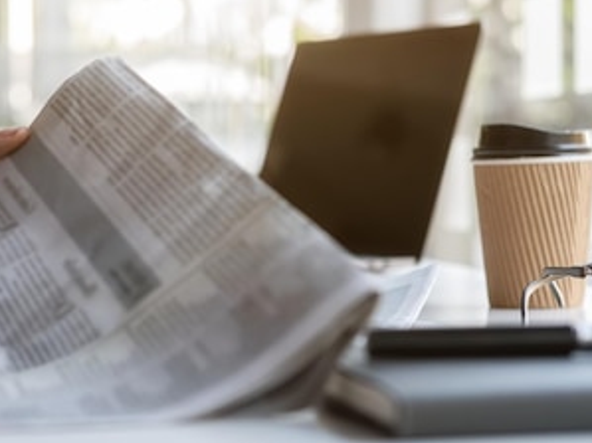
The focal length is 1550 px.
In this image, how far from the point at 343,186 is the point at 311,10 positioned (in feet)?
5.11

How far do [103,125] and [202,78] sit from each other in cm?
294

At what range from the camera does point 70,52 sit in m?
4.06

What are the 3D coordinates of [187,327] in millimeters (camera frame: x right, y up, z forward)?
(-48, -46, 675)

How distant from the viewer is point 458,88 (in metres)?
1.59

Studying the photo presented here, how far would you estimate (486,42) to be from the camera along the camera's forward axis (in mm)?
2420

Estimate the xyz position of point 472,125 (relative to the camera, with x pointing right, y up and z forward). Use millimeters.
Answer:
(282, 154, 2506)

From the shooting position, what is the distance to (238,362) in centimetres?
64

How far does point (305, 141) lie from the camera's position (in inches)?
73.5

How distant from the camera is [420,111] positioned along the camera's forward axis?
1.64 meters

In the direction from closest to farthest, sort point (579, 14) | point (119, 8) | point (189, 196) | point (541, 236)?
point (189, 196) < point (541, 236) < point (579, 14) < point (119, 8)

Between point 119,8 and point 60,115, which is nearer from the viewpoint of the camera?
point 60,115

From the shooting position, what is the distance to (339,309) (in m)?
0.60

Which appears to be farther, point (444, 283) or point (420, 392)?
point (444, 283)

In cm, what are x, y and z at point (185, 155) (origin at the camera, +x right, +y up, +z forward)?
(-6, 3, 78)

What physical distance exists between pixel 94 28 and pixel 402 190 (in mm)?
4351

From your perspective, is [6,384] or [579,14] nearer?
[6,384]

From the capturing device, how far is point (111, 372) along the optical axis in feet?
2.20

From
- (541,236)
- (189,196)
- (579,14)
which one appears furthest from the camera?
(579,14)

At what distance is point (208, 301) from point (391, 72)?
3.49 feet

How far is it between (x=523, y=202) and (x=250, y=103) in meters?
2.45

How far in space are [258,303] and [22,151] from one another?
319mm

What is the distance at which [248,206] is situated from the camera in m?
0.71
